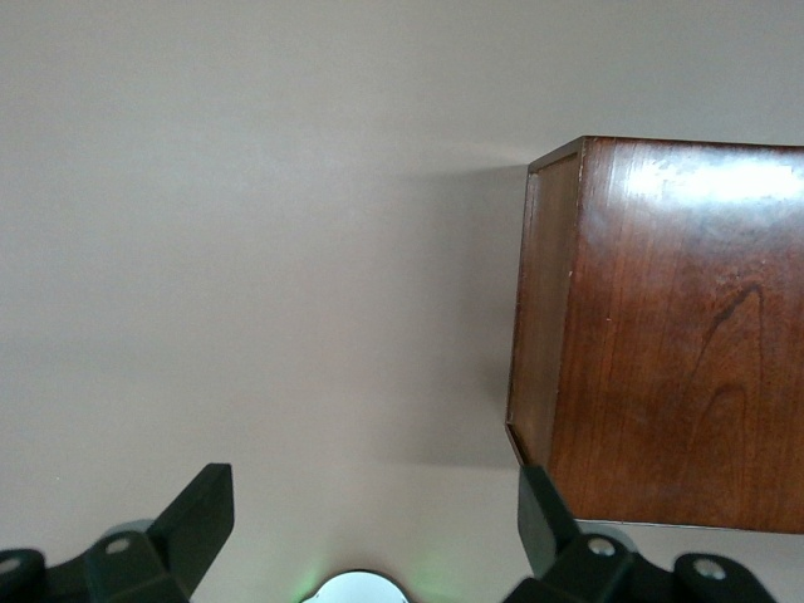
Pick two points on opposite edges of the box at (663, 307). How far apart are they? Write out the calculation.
Actual size ~ 33.8 cm
Edges: (652, 521), (673, 141)
Apparent size = sqrt((673 - 652)**2 + (521 - 141)**2) = 381 px
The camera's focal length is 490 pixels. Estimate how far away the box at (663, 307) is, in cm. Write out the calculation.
Depth = focal length * actual size / apparent size = 490 * 33.8 / 381 = 43.5 cm
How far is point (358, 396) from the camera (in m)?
0.656
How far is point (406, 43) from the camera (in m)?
0.581
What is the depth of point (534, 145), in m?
0.596
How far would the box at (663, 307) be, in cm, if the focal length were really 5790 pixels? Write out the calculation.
Depth = focal length * actual size / apparent size = 5790 * 33.8 / 381 = 513.7 cm
